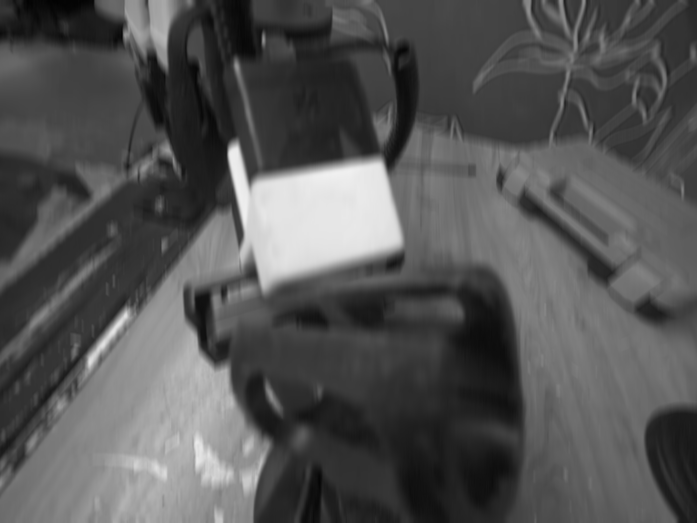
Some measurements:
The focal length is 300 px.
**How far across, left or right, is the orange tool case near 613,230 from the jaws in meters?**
right: 0.311

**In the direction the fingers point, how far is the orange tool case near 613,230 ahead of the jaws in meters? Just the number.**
0.286

